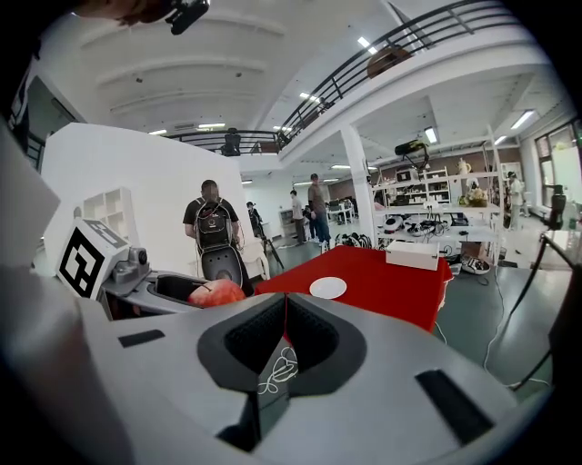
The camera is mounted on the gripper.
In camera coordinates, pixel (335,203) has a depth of 6.45 metres.
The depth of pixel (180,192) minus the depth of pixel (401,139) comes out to -1.55 metres.
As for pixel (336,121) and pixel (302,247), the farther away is pixel (302,247).
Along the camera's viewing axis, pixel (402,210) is 1.78 metres out.
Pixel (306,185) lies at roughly 6.14 metres from the camera.
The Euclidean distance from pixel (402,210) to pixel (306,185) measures 4.78 metres.
